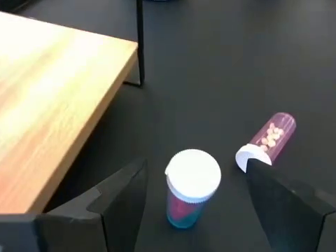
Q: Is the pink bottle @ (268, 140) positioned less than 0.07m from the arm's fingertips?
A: no
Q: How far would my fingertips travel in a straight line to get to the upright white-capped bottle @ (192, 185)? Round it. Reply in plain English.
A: From the fingertips, the distance to the upright white-capped bottle @ (192, 185) comes to 1cm.
